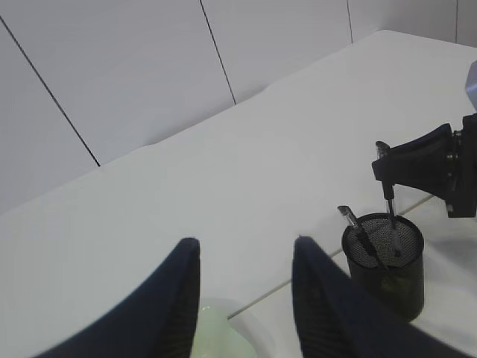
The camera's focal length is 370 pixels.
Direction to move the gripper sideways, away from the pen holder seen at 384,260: left.
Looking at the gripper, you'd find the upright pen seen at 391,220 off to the right in this shot.
